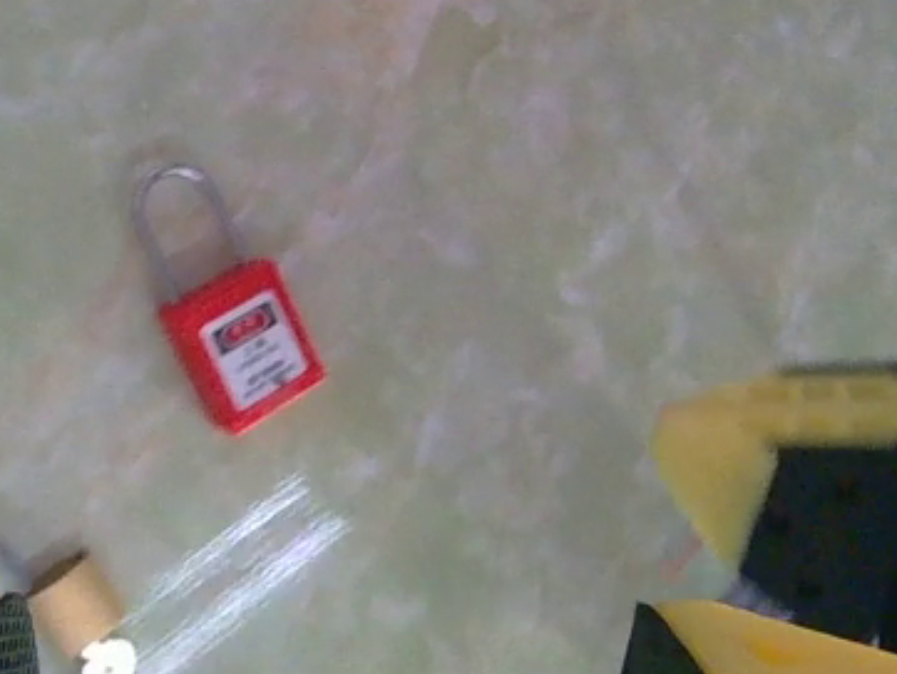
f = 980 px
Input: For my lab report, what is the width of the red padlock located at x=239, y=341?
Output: approximately 42 mm
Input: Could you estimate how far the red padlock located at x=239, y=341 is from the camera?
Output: approximately 313 mm
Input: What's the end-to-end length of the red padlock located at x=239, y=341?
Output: approximately 88 mm
